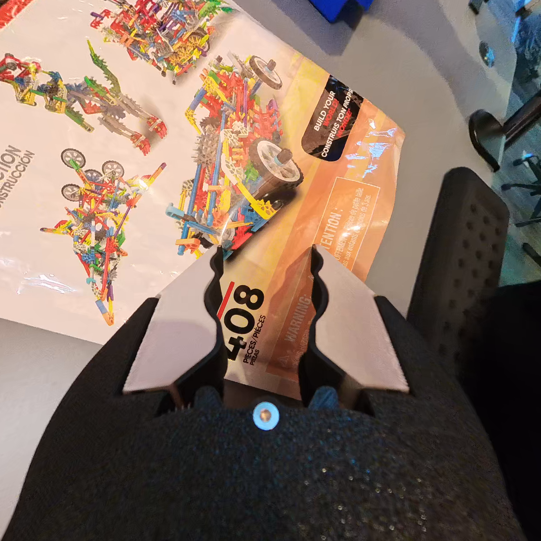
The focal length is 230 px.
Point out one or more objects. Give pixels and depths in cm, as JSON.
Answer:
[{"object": "grey table", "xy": [38, 380], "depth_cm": 11.5}, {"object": "black perforated chair", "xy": [456, 263], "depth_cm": 22.2}, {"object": "flat printed toy package", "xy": [181, 152], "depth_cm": 14.7}]

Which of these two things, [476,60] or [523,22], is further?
[523,22]

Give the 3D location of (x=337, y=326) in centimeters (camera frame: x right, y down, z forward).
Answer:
(2.3, 1.9, 7.8)

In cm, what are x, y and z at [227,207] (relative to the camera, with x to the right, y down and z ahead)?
(-2.9, -4.3, 15.3)

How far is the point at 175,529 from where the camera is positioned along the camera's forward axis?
0.122ft

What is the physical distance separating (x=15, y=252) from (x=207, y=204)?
10.0 centimetres

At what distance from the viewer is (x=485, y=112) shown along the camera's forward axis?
11.44 inches

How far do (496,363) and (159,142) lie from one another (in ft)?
1.06

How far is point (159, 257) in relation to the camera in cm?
14.0

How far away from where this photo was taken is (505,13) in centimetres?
238.8

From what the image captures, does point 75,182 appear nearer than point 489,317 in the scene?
Yes

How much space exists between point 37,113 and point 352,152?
0.643ft

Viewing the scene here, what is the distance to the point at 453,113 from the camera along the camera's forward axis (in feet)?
0.89

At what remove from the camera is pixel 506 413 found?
18.4cm

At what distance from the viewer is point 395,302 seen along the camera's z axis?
212 millimetres

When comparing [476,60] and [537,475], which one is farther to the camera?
[476,60]

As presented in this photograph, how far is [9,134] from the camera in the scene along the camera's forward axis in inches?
4.59

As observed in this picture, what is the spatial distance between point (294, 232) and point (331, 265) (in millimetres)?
56
